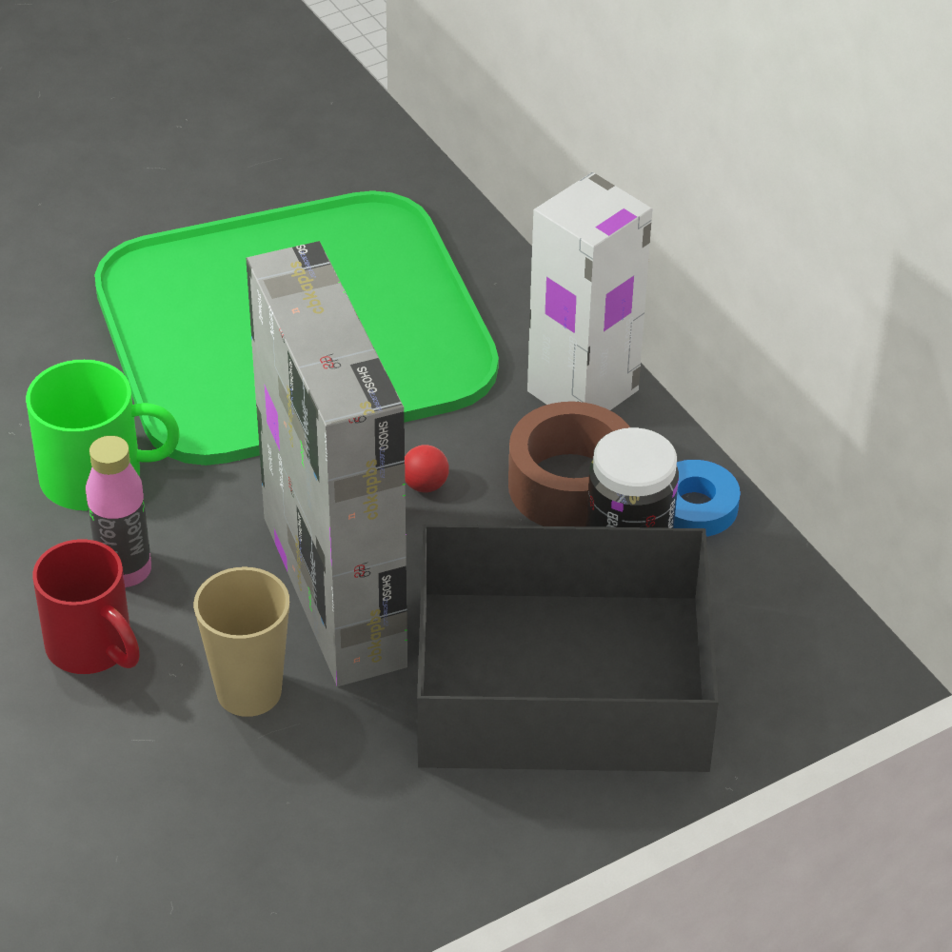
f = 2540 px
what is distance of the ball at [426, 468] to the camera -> ~210 centimeters
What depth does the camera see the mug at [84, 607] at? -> ~193 centimeters
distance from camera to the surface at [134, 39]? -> ~258 centimeters
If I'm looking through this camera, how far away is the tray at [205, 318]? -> ~228 centimeters
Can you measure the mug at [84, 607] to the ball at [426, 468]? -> ~33 centimeters
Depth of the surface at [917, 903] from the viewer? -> ~173 centimeters
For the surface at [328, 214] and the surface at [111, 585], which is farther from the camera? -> The surface at [328, 214]
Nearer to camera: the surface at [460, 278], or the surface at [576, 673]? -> The surface at [576, 673]
